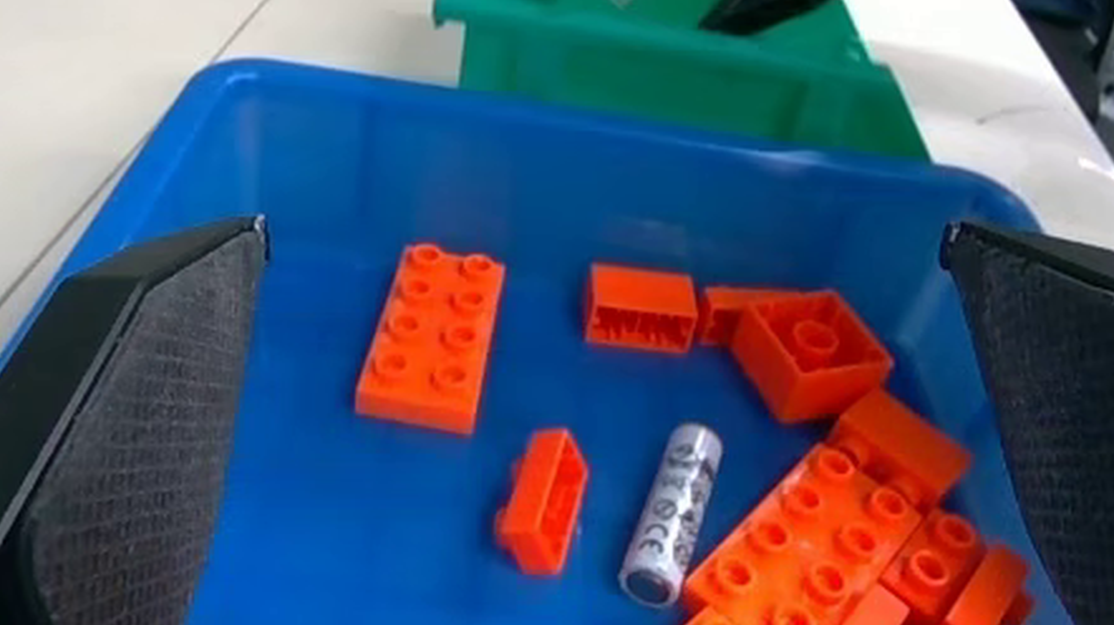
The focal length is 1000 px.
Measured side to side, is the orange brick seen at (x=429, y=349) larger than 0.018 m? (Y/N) Y
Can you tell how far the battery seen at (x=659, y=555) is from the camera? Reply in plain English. I'd say 0.219 m.
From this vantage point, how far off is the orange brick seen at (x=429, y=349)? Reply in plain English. Maybe 0.264 m.
